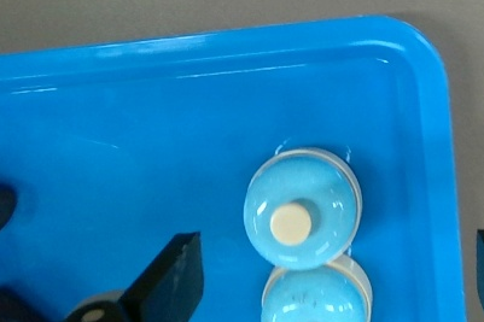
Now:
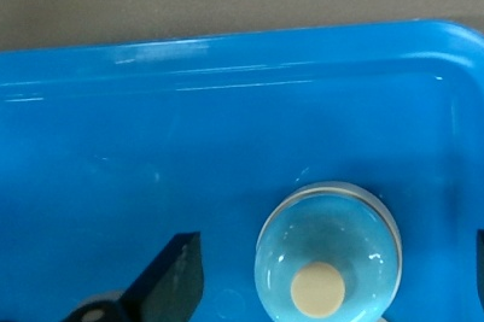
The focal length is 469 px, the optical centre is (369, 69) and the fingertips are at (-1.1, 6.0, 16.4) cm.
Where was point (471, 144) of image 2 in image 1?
[410, 115]
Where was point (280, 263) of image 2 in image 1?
[263, 208]
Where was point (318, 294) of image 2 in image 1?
[291, 227]
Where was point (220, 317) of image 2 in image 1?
[220, 262]
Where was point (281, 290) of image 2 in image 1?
[264, 228]
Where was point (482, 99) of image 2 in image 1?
[413, 77]
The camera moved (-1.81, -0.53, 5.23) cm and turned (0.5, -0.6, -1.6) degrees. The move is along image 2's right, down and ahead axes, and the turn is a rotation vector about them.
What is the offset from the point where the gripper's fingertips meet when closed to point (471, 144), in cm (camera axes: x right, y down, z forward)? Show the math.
Match in image 1: (410, 115)
Lens distortion: small
Without the rotation = (410, 115) rotated by (-0.5, 0.6, 1.6) degrees = (414, 120)
Shift in x = 414 − 471 = -57 px
Pixels from centre = 414 − 369 = 45 px
Depth = (focal length × move right − pixels from centre × move ahead) / shift = (469 × (-1.81) − 45 × 5.23) / (-57) = (-848.89 − 235.35) / (-57) = -1084.24 / (-57) = 19.0 cm
Right of the camera = (x − centre x) × depth / focal length = (471 − 369) × 19.0 / 469 = 4.1 cm
Down from the camera = (y − centre y) × depth / focal length = (144 − 69) × 19.0 / 469 = 3.0 cm
From the fingertips = (right, down, depth) − fingertips = (4.1, 3.0, 19.0) − (-1.1, 6.0, 16.4) = (5.2, -3.0, 2.6) cm
Between the fingers? no
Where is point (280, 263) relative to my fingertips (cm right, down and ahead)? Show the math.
Match in image 1: (263, 208)
Lens distortion: small
Without the rotation = (263, 208) rotated by (-0.5, 0.6, 1.6) degrees = (264, 209)
Shift in y = 209 − 263 = -54 px
Pixels from centre = 209 − 69 = 140 px
Depth = (focal length × move down − pixels from centre × move ahead) / shift = (469 × (-0.53) − 140 × 5.23) / (-54) = (-248.57 − 732.2) / (-54) = -980.77 / (-54) = 18.2 cm
Right of the camera = (x − centre x) × depth / focal length = (280 − 369) × 18.2 / 469 = -3.5 cm
Down from the camera = (y − centre y) × depth / focal length = (263 − 69) × 18.2 / 469 = 7.5 cm
From the fingertips = (right, down, depth) − fingertips = (-3.5, 7.5, 18.2) − (-1.1, 6.0, 16.4) = (-2.4, 1.5, 1.8) cm
Between the fingers? no
